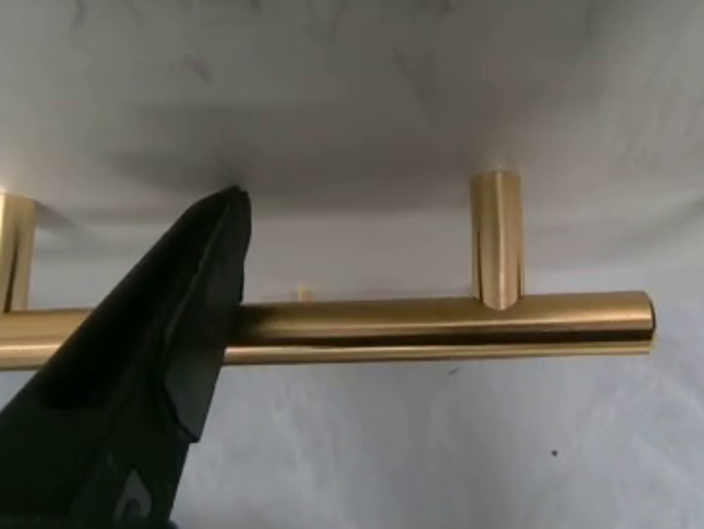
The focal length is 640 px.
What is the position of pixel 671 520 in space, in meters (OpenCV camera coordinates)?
(0.239, 0.193, 0.454)

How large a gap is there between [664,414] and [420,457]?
0.19 m

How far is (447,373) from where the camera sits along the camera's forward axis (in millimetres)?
508

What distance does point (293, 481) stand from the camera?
526mm

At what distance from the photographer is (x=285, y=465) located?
0.53m

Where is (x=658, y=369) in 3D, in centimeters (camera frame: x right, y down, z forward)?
(23.8, 8.3, 47.1)

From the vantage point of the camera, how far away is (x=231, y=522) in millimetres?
532

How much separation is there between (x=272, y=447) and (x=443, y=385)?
14.6 centimetres

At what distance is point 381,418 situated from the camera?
51.7cm

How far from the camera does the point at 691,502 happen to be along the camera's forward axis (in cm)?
45.2

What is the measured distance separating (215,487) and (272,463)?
0.05 metres

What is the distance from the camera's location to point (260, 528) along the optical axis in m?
0.53

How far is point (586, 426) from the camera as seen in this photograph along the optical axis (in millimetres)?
479

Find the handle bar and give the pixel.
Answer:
(414, 328)
